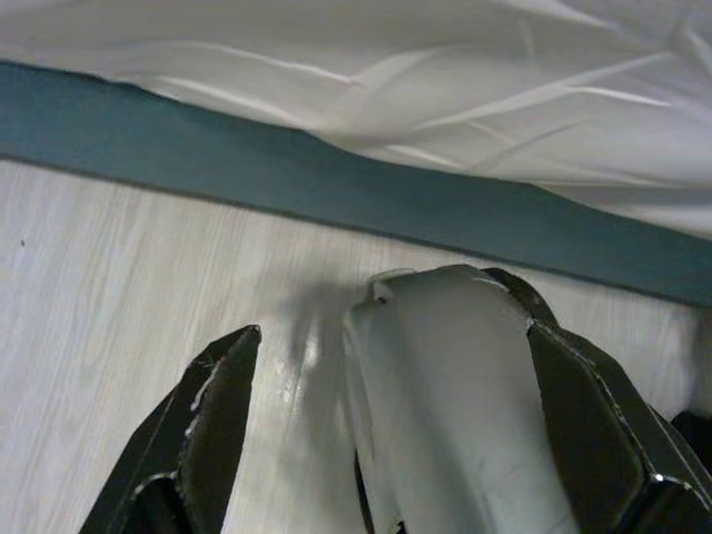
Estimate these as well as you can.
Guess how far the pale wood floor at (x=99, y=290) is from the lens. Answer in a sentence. Looking through the camera, the pale wood floor at (x=99, y=290) is about 49.1 centimetres away.
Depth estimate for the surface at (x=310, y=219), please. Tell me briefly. The surface at (x=310, y=219) sits 50.6 centimetres from the camera.
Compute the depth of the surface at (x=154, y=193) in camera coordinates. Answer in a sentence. The camera is separated from the surface at (x=154, y=193) by 50.5 centimetres.
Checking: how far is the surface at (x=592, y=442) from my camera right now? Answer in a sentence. The surface at (x=592, y=442) appears at a camera distance of 8.1 centimetres.
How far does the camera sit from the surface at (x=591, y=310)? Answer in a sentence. In camera coordinates, the surface at (x=591, y=310) has a depth of 52.1 centimetres.
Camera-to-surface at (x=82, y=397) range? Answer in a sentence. The distance from the camera to the surface at (x=82, y=397) comes out to 47.3 centimetres.
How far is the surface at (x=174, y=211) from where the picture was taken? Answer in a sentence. The z-distance from the camera to the surface at (x=174, y=211) is 50.3 centimetres.
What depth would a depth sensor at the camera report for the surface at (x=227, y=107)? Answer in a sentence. From the look of it, the surface at (x=227, y=107) is 23.4 centimetres from the camera.
